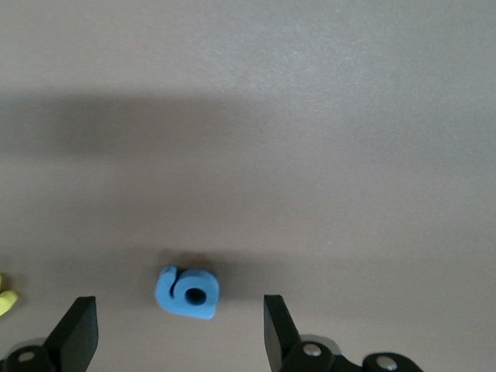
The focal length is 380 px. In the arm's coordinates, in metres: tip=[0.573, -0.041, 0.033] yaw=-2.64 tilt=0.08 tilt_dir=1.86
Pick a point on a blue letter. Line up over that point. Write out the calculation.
Blue letter: pixel (186, 292)
Where the gripper would land: (183, 279)
Error right in the image ≈ 0.002 m
Error up in the image ≈ -0.009 m
Image right, in the arm's axes = (cos(yaw), sin(yaw)) = (cos(-2.64), sin(-2.64)) = (-0.877, -0.481)
Image up, in the arm's axes = (-sin(yaw), cos(yaw)) = (0.481, -0.877)
Move = error right · image right + error up · image up = 0.002 · (-0.877, -0.481) + (-0.009) · (0.481, -0.877) = (-0.006, 0.007) m
New position = tip + move = (0.573, -0.041) + (-0.006, 0.007) = (0.567, -0.034) m
Length of the move = √((-0.006)² + 0.007²) = 0.009 m
Already lined up (within 0.02 m)? 0.009 < 0.02, so yes
